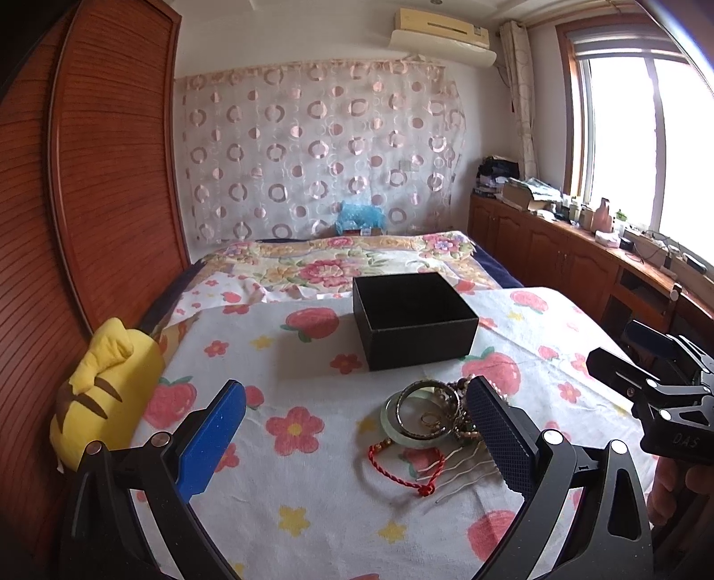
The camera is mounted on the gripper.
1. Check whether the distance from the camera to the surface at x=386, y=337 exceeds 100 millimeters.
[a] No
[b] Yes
b
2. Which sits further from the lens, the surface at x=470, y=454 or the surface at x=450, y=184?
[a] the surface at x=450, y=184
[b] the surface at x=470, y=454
a
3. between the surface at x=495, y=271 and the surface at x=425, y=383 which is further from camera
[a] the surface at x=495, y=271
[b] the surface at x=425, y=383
a
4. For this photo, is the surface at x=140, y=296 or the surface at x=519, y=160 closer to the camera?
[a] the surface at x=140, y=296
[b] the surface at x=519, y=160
a
